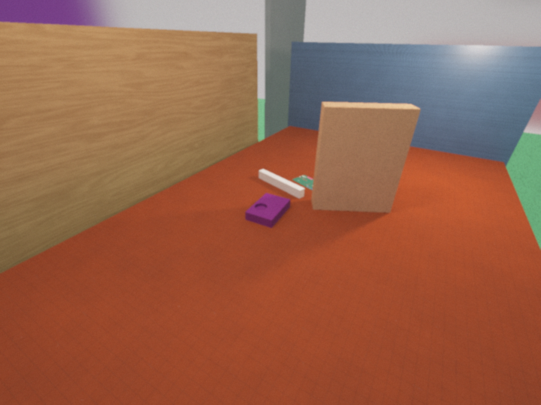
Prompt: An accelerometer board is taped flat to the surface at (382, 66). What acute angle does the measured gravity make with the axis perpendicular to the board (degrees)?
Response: 90 deg

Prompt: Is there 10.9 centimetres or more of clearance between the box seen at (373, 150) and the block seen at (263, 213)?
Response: No

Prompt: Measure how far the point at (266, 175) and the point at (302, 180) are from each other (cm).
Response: 11.2 centimetres

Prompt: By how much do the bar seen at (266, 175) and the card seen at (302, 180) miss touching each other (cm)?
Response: 4.4 centimetres

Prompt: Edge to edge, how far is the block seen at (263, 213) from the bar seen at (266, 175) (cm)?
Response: 5.1 centimetres

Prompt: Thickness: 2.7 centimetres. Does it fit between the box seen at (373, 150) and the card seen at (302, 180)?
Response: Yes

